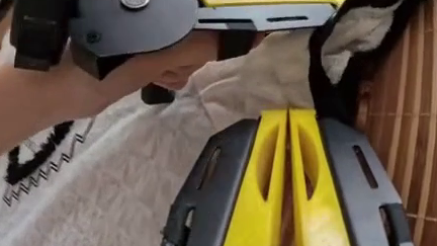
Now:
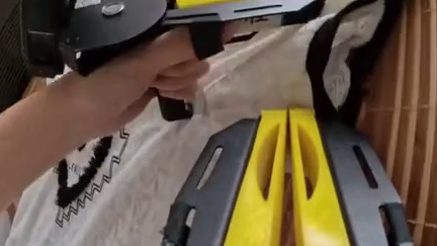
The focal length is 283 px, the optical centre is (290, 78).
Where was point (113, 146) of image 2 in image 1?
[77, 124]
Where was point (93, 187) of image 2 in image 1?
[49, 166]
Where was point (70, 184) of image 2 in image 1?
[22, 160]
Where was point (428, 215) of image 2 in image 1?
[429, 210]
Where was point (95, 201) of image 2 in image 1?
[51, 181]
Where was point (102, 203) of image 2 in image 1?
[60, 184]
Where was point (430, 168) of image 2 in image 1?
[431, 169]
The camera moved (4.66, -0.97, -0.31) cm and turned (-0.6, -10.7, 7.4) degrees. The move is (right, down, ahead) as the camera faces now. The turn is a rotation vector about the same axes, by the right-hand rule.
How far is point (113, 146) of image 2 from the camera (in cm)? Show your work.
Match in image 1: (77, 124)
Lens distortion: too large to triangulate
Depth by eye ≈ 34.0 cm
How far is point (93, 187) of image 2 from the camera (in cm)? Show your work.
Match in image 1: (49, 166)
Lens distortion: too large to triangulate
Depth by eye ≈ 33.1 cm
